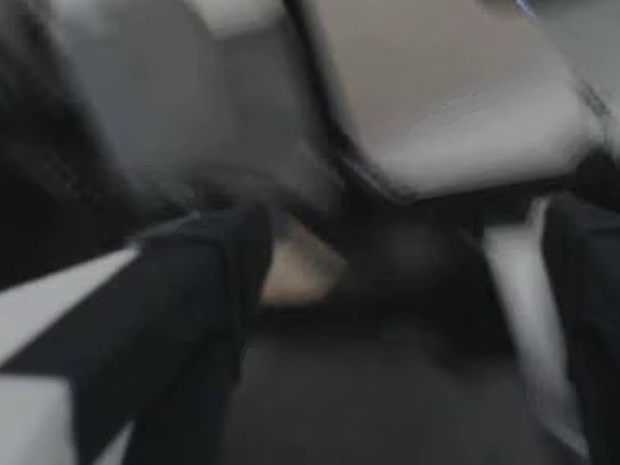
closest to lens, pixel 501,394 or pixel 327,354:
pixel 501,394
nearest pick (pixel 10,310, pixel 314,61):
pixel 10,310
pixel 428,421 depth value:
22.8 inches
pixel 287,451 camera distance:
23.5 inches
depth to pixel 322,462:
22.6 inches
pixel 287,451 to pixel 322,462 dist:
1.2 inches
